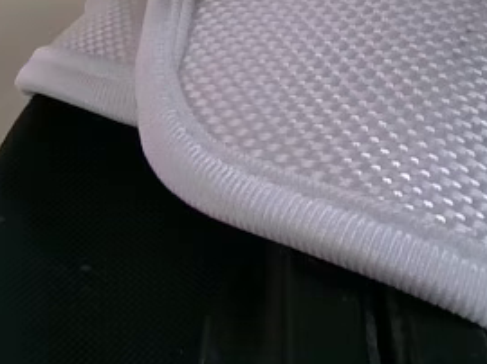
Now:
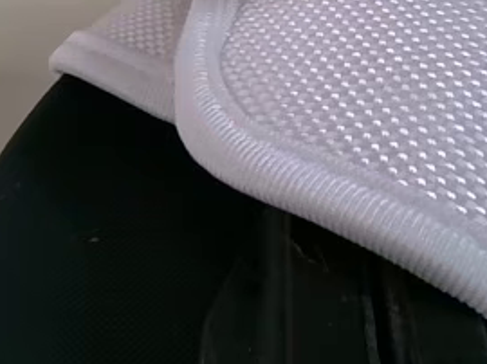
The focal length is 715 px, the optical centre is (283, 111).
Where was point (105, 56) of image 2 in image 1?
moved
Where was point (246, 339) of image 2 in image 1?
on the gripper
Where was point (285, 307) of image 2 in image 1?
on the gripper
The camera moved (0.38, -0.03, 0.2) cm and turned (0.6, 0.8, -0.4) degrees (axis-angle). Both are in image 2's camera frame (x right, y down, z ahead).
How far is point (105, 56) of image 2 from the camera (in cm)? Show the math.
Same point in image 1: it moved, so can't triangulate
Depth: about 10.5 cm
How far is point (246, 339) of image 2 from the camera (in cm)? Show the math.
Same point in image 1: it moves with the camera, so can't triangulate
Depth: about 5.9 cm
